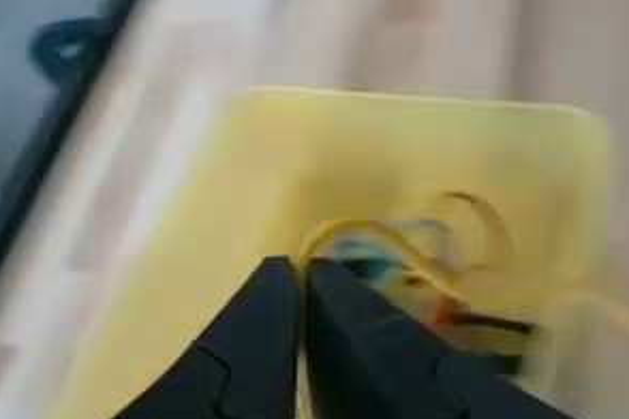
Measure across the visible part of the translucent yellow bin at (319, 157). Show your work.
Actual span ≈ 21.3 cm
Opposite edges: (132, 269), (606, 130)
Apparent span = √((606 - 132)² + (269 - 130)²) = 494 px
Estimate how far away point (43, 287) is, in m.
0.449
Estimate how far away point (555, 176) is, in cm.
29.5
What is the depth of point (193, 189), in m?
0.353
